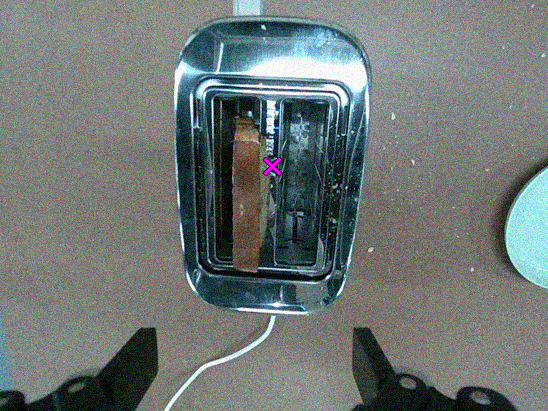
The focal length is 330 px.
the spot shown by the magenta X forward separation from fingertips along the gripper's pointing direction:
0.106 m
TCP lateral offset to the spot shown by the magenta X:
0.007 m right
